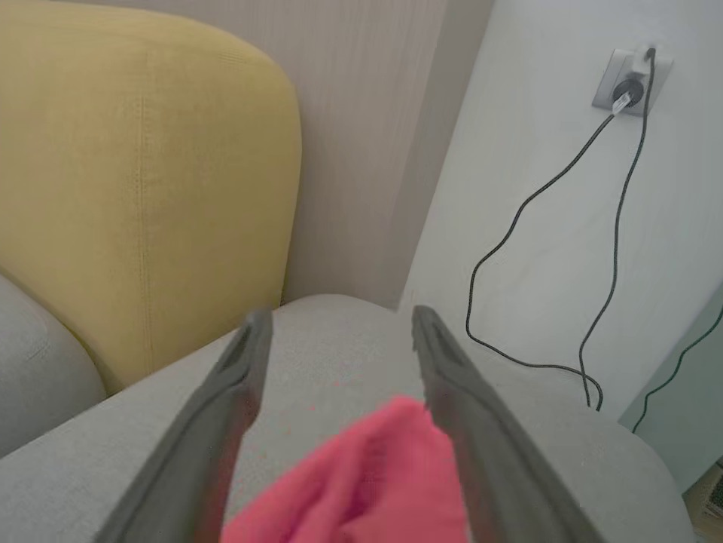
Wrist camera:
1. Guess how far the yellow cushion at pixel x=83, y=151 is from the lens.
That's 0.366 metres.
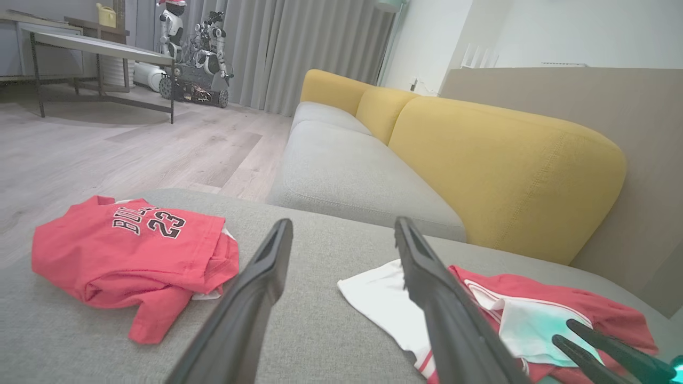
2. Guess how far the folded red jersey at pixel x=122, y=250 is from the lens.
That's 0.232 metres.
